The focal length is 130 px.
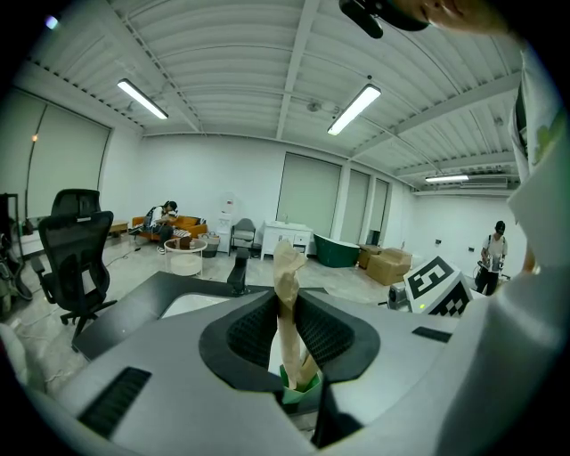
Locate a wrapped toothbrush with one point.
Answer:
(287, 276)

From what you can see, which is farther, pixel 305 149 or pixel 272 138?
pixel 305 149

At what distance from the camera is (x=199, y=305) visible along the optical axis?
16.62 inches

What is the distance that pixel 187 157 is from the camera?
2859 mm

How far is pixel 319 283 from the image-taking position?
2.330m

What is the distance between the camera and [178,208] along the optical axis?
2.999m

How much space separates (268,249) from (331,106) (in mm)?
2915

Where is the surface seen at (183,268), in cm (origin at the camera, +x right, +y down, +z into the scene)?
(-147.0, 60.7, 165.0)

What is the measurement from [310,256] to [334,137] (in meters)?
3.124

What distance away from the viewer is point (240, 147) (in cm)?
307.1

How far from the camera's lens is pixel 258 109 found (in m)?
2.135

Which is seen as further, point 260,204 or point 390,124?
point 260,204

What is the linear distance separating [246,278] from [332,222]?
2812 mm

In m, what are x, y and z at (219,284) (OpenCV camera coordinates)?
(-0.296, 0.262, 0.549)

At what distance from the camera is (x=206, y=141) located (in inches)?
113.91

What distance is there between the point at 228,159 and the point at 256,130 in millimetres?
1004

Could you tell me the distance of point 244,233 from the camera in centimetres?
306.0
